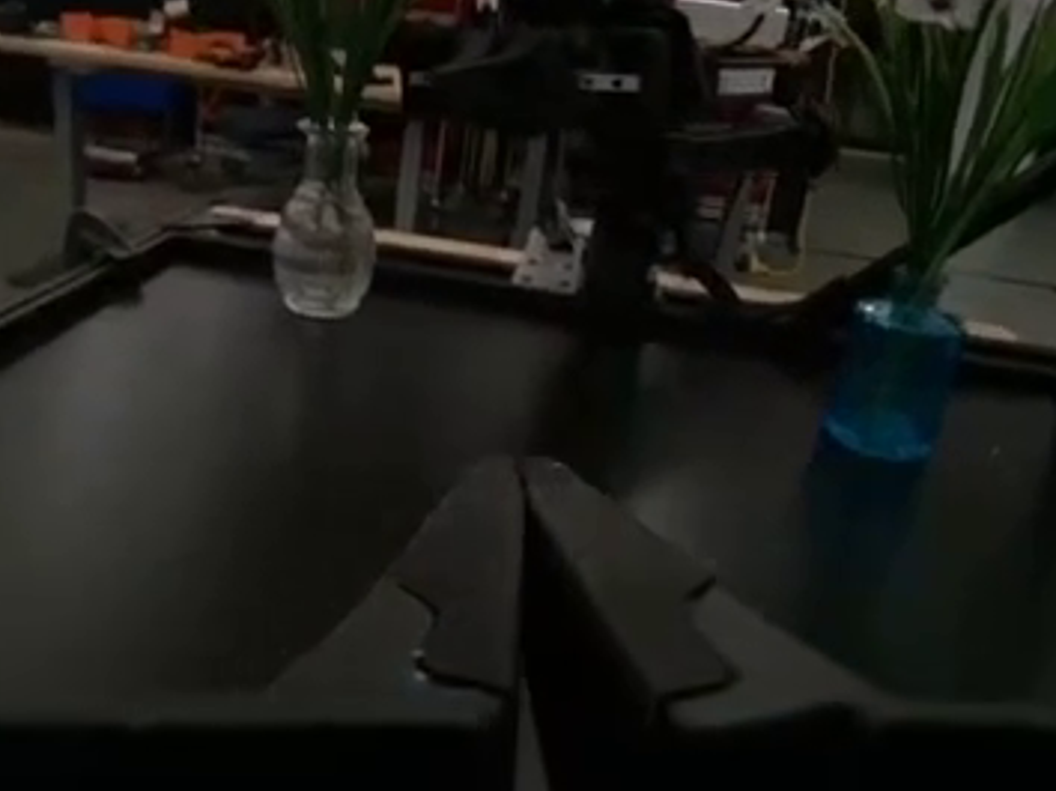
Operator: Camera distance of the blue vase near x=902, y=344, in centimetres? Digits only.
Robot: 55.7
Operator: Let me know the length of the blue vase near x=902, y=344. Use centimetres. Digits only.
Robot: 10.4
